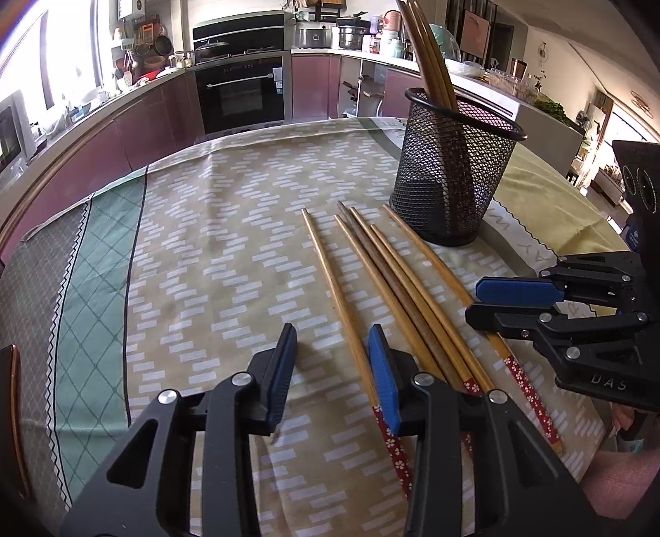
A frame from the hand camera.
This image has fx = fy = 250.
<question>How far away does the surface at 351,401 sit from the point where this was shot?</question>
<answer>0.109 m</answer>
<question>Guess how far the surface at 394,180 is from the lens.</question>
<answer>0.232 m</answer>
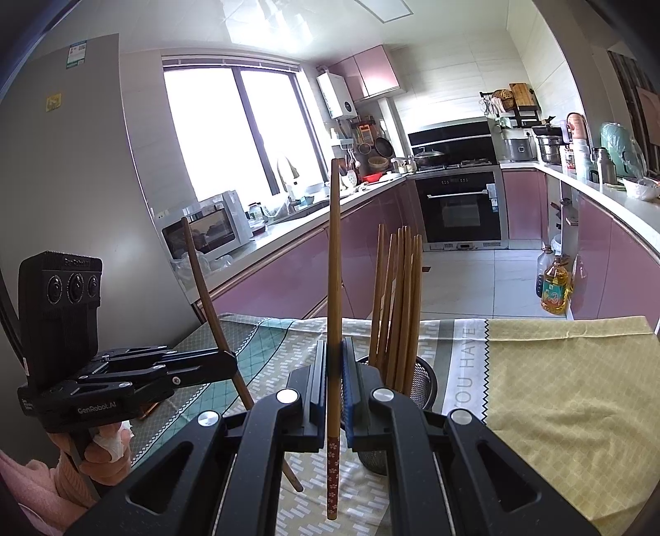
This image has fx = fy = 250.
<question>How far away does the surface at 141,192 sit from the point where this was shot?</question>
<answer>0.479 m</answer>
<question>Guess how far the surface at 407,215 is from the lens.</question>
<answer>2.207 m</answer>
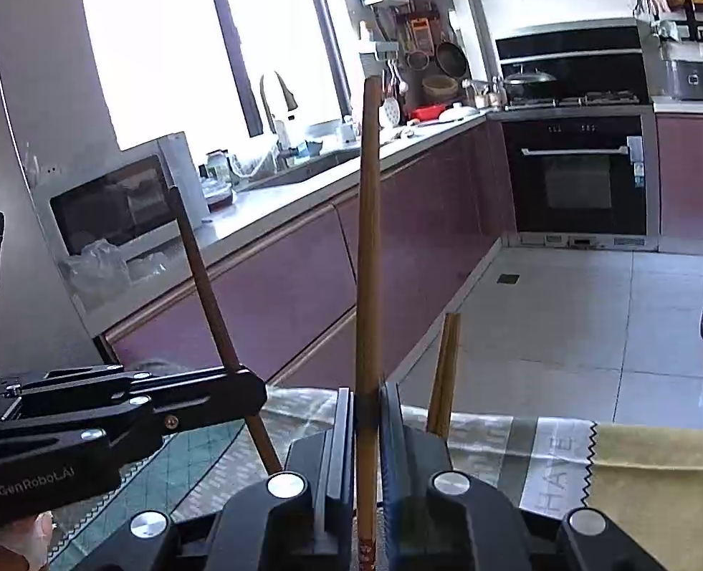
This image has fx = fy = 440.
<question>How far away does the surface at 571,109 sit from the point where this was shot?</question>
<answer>1.871 m</answer>
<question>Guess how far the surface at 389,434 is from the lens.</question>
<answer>0.094 m</answer>
